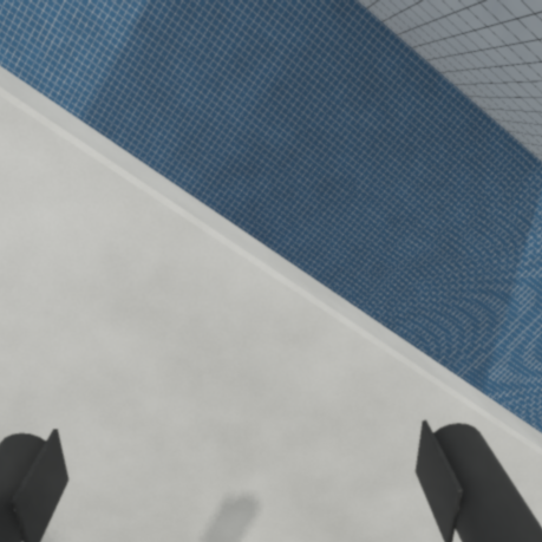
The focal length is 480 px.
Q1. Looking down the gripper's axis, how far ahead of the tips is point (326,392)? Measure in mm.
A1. 83 mm

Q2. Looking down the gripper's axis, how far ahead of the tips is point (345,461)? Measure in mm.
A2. 82 mm

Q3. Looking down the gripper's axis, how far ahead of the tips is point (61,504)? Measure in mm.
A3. 80 mm

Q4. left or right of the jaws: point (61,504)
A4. left

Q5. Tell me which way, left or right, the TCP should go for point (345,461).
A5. right

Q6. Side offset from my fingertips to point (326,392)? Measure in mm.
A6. right 34 mm

